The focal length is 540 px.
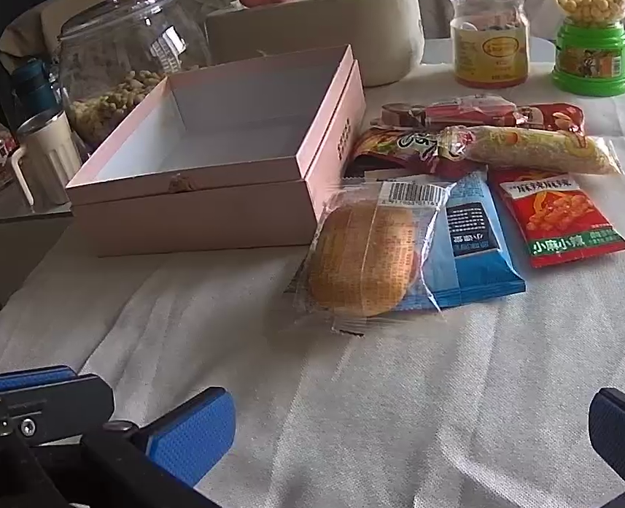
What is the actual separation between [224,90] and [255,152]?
8.4 cm

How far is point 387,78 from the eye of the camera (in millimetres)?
542

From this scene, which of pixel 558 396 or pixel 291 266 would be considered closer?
pixel 558 396

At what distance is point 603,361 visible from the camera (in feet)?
0.777

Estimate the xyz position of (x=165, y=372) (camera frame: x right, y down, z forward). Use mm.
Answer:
(-87, 68, 305)

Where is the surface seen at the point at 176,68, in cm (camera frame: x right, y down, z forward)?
(-23.2, -30.0, 84.0)

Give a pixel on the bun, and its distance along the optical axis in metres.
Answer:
[363,258], 0.279 metres

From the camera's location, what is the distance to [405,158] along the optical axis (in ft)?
1.287

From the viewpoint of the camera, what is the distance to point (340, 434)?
0.808ft

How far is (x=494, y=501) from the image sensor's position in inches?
7.83

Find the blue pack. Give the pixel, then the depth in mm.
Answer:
[472, 244], 306 mm

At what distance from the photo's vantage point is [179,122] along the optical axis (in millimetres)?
544

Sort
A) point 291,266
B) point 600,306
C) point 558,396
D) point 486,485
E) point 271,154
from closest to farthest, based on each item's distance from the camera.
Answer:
point 486,485
point 558,396
point 600,306
point 291,266
point 271,154

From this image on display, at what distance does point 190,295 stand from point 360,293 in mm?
133

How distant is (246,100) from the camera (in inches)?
20.30

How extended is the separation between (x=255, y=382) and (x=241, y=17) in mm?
415

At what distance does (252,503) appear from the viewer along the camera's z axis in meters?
0.228

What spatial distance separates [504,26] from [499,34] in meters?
0.011

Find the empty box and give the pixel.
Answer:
(229, 155)

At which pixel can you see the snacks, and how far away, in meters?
(440,201), 0.302 meters

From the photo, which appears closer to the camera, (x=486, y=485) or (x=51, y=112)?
(x=486, y=485)
